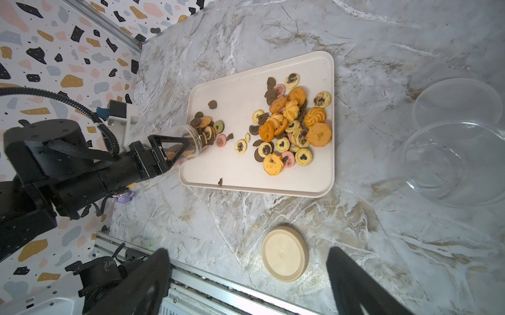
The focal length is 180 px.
How far is the round beige lid laterally from where the fingertips are? Answer in a sentence.

That's 6.1 centimeters to the right.

If the hand keeps moving straight where it points, how far until the fingertips are level with the round beige lid? Tell me briefly.

14.3 centimeters or so.

